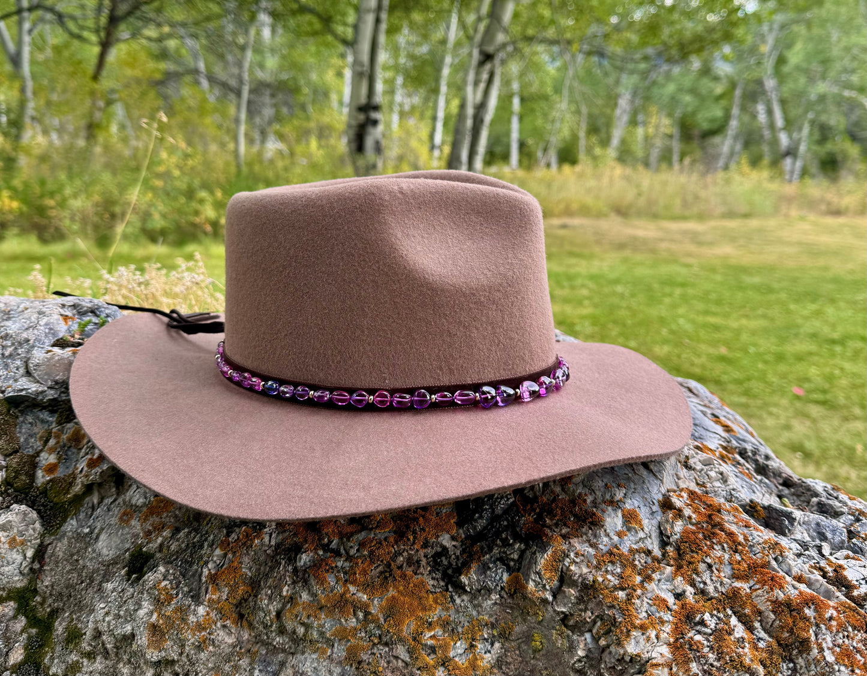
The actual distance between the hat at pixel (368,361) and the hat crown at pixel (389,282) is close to 1.7 inches.
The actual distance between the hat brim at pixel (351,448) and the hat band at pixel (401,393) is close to 1.6 inches.
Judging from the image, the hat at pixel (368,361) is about 12.7 inches long.
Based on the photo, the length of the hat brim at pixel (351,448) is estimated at 12.4 inches.
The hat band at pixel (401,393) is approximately 0.5 inches in width.
